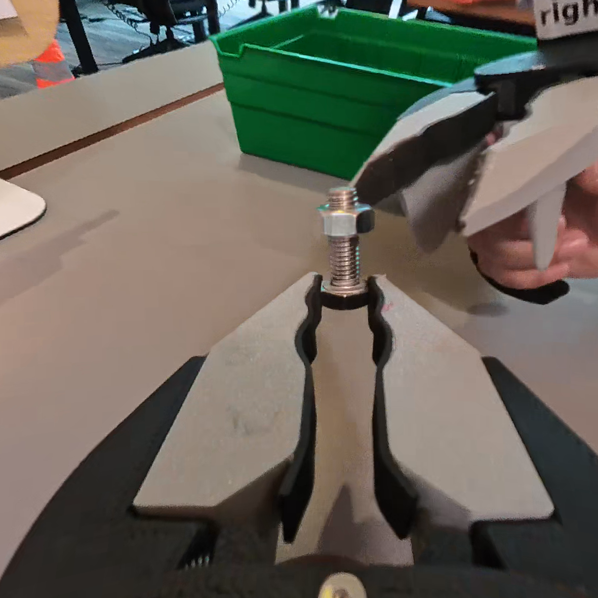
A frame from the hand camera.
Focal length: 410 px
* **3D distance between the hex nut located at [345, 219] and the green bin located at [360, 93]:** 0.265 m
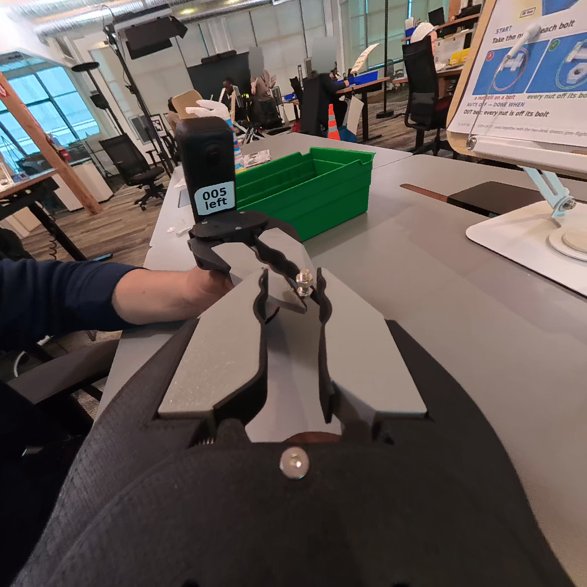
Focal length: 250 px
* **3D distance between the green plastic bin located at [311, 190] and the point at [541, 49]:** 0.265 m
